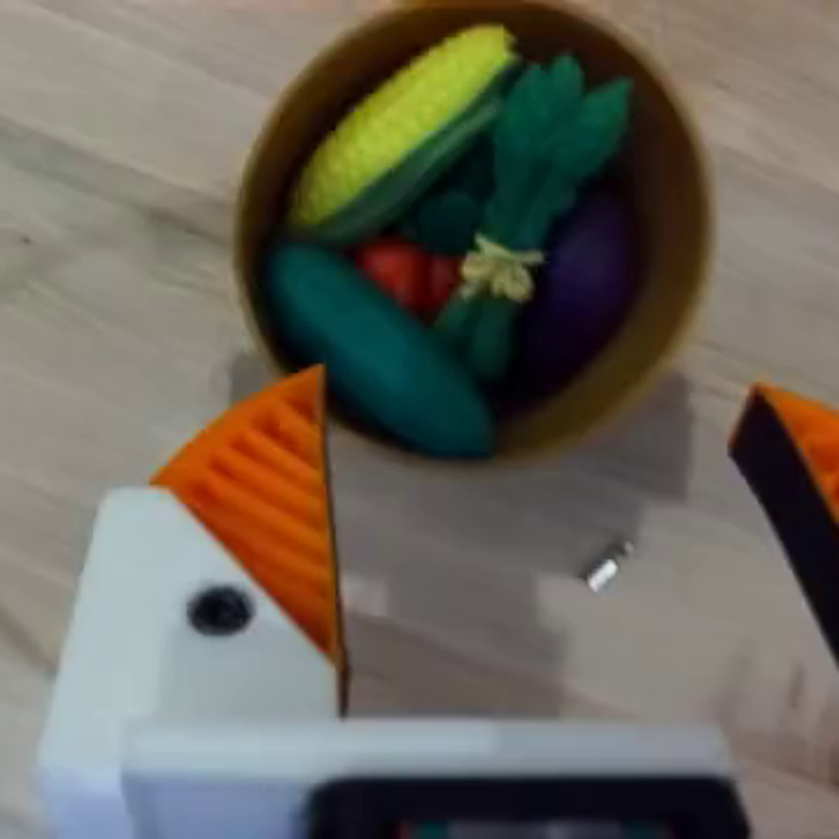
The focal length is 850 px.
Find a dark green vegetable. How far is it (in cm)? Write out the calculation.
Pixel: (381, 350)
Endpoints: (271, 265), (484, 454)
Size in pixels = √((484 - 271)² + (454 - 265)²) = 285 px
True size ≈ 9.5 cm
Distance = focal length × true size / size in pixels = 850 × 9.5 / 285 = 28.3 cm
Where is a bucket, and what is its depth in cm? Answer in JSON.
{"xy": [663, 280], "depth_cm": 27.4}
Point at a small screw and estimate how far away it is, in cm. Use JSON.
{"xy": [609, 567], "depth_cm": 35.1}
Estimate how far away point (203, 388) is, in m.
0.36
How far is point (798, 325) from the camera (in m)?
0.35
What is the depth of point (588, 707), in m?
0.35
